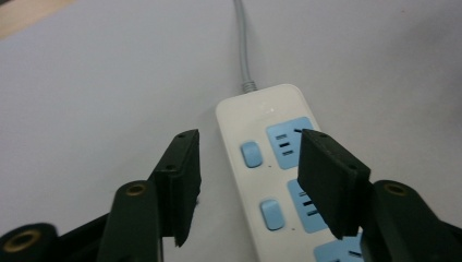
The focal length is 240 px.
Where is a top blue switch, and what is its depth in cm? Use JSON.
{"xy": [248, 147], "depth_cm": 17.0}
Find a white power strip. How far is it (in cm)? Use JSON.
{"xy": [264, 117], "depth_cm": 18.2}
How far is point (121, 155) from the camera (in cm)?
20.0
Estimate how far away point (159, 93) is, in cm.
22.6
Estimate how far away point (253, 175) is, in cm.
16.4
